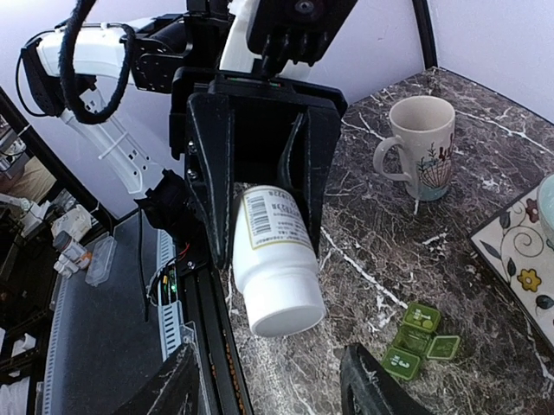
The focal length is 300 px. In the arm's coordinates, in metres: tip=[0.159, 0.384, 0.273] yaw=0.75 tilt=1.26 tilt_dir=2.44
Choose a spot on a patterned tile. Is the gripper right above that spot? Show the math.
Patterned tile: at (520, 259)
Where the gripper would land: (357, 411)
Error right in the picture ≈ 0.246 m
Error up in the picture ≈ 0.123 m
Picture right, in the arm's axes = (cos(yaw), sin(yaw)) = (cos(0.75), sin(0.75)) = (0.732, 0.682)
Picture up, in the arm's axes = (-sin(yaw), cos(yaw)) = (-0.682, 0.732)
Move = error right * picture right + error up * picture up = 0.246 * (0.732, 0.682) + 0.123 * (-0.682, 0.732) = (0.096, 0.258) m
Goal = tip + move = (0.159, 0.384) + (0.096, 0.258) = (0.255, 0.642) m
Length of the move = sqrt(0.096^2 + 0.258^2) = 0.275 m
Lined up (within 0.02 m)? 0.275 >= 0.02, so no
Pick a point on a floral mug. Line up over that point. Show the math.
Floral mug: at (420, 147)
Where the gripper would land: (357, 411)
Error right in the picture ≈ 0.149 m
Error up in the picture ≈ 0.267 m
Picture right, in the arm's axes = (cos(yaw), sin(yaw)) = (cos(0.75), sin(0.75)) = (0.732, 0.682)
Picture up, in the arm's axes = (-sin(yaw), cos(yaw)) = (-0.682, 0.732)
Move = error right * picture right + error up * picture up = 0.149 * (0.732, 0.682) + 0.267 * (-0.682, 0.732) = (-0.073, 0.297) m
Goal = tip + move = (0.159, 0.384) + (-0.073, 0.297) = (0.086, 0.681) m
Length of the move = sqrt((-0.073)^2 + 0.297^2) = 0.306 m
Already lined up (within 0.02 m)? 0.306 >= 0.02, so no
